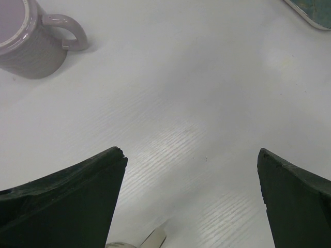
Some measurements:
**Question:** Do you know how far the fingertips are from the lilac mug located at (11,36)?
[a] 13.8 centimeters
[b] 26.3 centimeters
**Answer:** [b]

